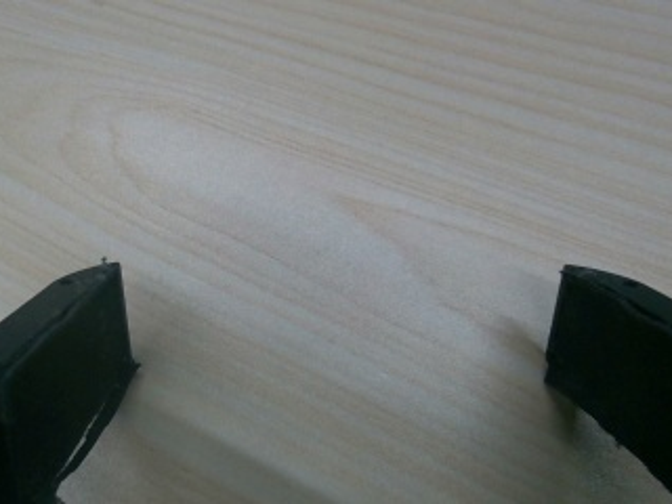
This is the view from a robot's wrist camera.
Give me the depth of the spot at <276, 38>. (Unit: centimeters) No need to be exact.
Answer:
Roughly 14 cm.
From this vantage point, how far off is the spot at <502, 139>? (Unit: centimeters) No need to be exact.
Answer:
Its depth is about 13 cm.
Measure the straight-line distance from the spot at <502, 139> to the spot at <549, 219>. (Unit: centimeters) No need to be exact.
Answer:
I'd say 3 cm.
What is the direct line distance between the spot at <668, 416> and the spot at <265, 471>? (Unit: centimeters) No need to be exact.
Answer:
Estimated: 7 cm.
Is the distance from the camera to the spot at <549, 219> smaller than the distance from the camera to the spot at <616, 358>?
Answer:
no
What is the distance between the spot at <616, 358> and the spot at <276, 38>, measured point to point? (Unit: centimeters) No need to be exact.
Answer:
I'd say 13 cm.
